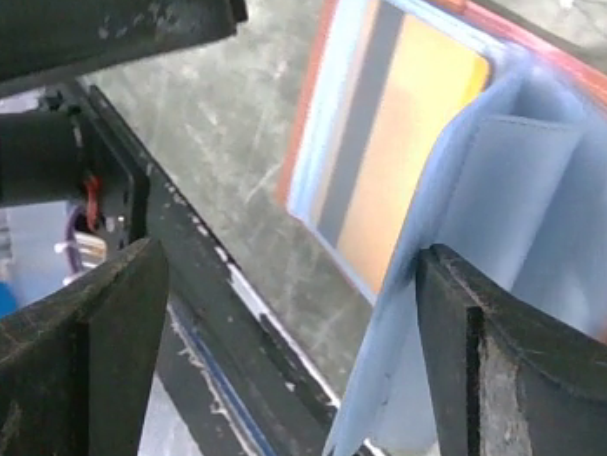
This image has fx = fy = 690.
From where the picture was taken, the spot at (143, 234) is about 16 inches away.
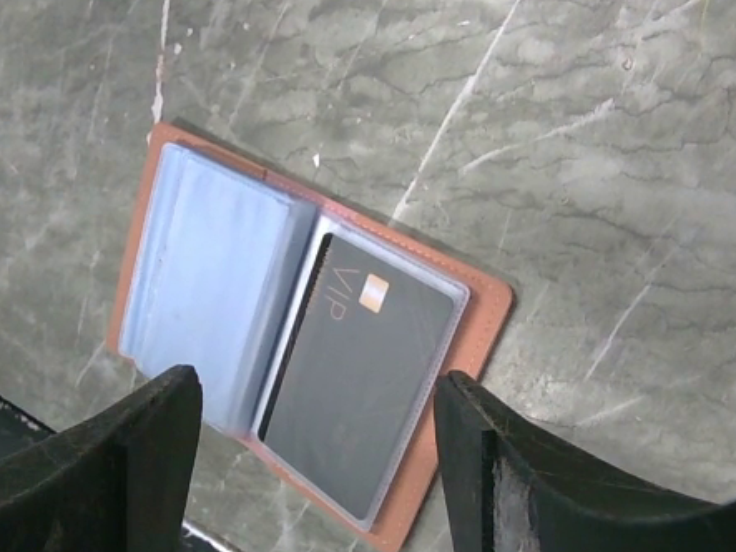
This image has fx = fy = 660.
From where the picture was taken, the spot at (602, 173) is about 7 inches away.
